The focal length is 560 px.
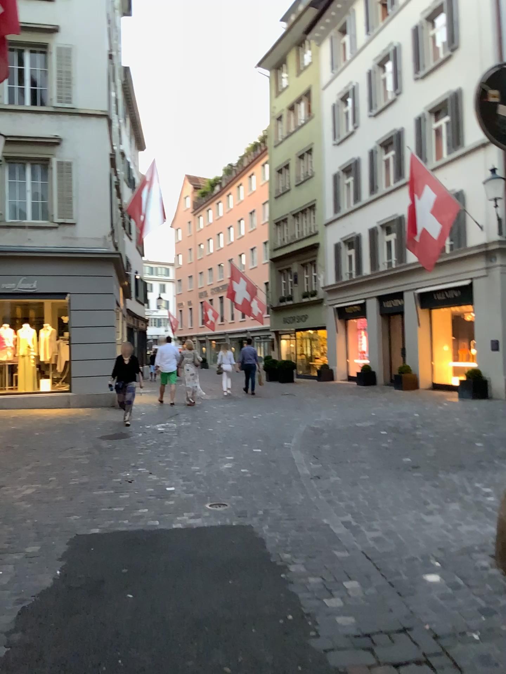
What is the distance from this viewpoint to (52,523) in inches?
167

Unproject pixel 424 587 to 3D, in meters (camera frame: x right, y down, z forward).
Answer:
(0.95, 1.42, 3.08)

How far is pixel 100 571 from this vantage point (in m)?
3.35

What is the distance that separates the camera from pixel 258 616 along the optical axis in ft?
9.14

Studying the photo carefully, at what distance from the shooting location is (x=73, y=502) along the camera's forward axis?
477 cm

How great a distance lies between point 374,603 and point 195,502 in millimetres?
2206

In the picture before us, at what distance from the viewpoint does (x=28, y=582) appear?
3219 mm

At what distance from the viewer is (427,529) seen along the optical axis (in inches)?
155

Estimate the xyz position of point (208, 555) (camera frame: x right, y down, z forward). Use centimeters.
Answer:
(-28, 145, 359)

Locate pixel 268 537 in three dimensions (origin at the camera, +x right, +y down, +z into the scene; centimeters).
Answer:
(12, 147, 396)

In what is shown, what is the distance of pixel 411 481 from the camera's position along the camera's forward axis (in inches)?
195

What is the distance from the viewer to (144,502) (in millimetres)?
4820

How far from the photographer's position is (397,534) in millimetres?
3887

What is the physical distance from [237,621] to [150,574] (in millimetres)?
777
